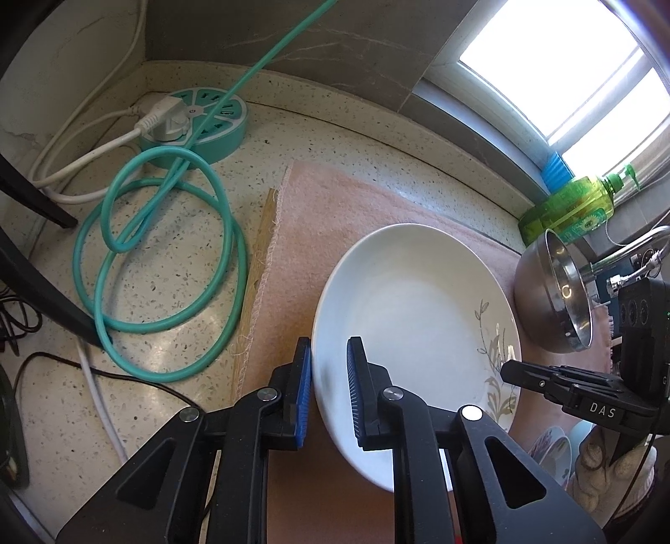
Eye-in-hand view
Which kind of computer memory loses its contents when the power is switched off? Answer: Volatile memory, such as RAM
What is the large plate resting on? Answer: A pink cloth
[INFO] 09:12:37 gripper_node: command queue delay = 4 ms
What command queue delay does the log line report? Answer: The log line reports a command queue delay of 4 ms.
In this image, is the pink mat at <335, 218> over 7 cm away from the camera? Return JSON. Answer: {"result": true}
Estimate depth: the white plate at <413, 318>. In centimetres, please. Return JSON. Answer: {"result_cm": 16.9}
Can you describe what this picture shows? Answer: Black gripper jaws reach towards a white plate on a pink cloth on a speckled counter, with a coiled teal cable, a power strip, a metal bowl and a green bottle nearby.
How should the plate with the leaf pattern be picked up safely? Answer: Grip it firmly but gently by the rim and keep it level, so it doesn't slip or chip.
